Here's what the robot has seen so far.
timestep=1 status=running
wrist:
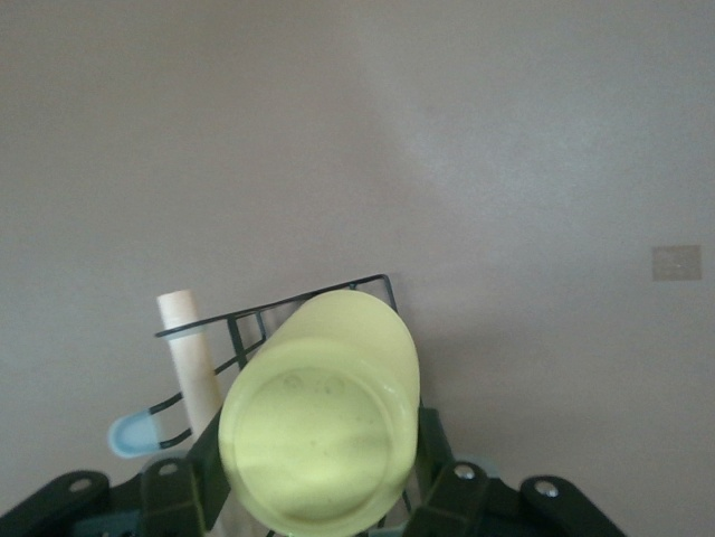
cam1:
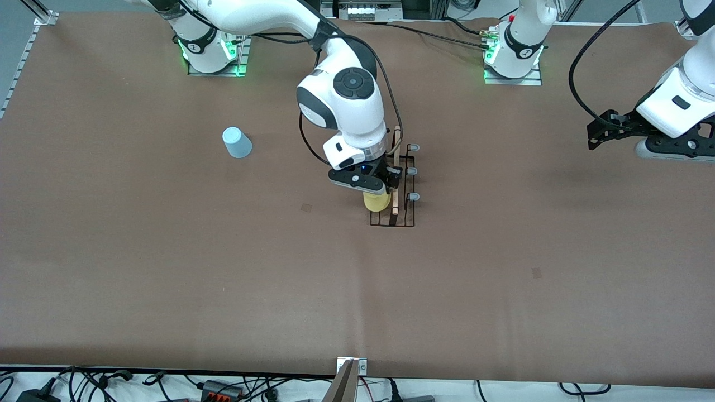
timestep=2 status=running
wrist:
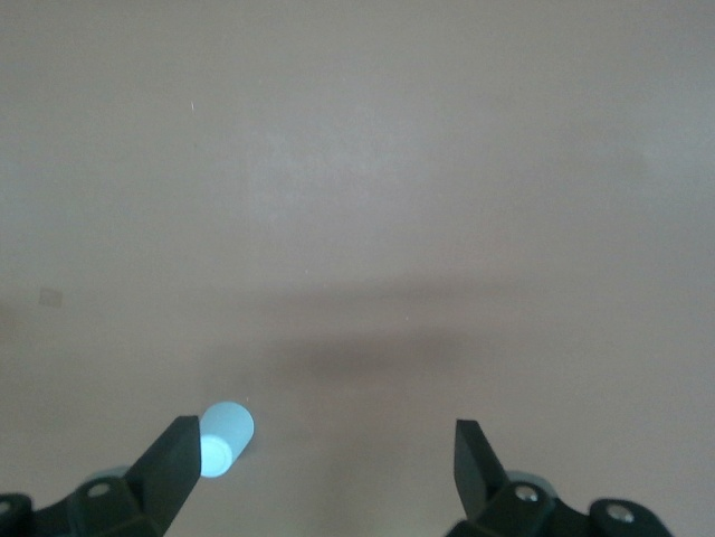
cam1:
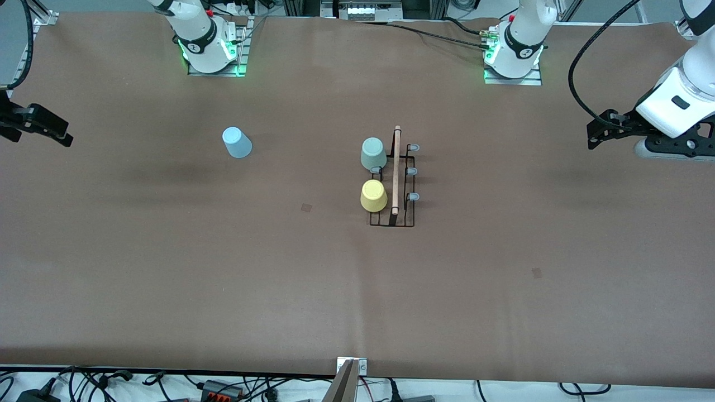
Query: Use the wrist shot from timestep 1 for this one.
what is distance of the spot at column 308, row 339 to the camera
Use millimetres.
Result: 124
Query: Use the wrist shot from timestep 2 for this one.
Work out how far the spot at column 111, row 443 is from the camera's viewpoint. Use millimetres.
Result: 620
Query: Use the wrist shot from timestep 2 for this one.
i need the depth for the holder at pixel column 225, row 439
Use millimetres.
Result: 538
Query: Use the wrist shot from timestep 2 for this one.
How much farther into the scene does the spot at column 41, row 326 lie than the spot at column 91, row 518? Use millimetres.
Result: 495
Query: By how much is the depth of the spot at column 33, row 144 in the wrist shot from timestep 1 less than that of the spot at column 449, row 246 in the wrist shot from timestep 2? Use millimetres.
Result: 207
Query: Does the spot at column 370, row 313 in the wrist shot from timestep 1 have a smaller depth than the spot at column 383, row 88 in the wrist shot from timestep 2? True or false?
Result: true
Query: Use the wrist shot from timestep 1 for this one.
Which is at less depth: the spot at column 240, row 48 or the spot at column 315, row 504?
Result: spot at column 315, row 504
